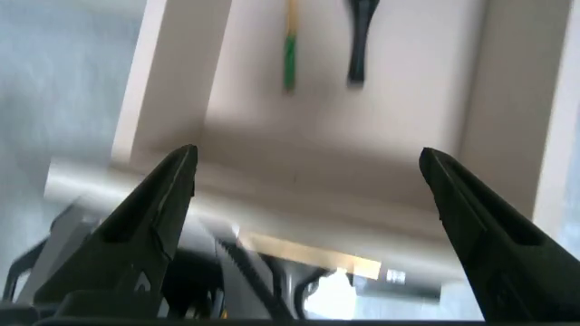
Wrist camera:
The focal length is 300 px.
<question>Give me the range from the camera to the spot at (198,92). Report lengths in cm. Number only.</question>
<answer>36.6</answer>
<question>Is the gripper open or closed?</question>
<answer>Open</answer>
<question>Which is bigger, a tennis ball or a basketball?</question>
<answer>A basketball</answer>
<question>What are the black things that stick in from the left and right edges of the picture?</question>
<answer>Gripper fingers</answer>
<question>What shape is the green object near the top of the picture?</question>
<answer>Long and thin</answer>
<question>Say the depth of the spot at (290,45). Report lengths in cm. Number only.</question>
<answer>40.0</answer>
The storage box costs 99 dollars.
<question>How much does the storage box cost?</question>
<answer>The storage box costs 99 dollars.</answer>
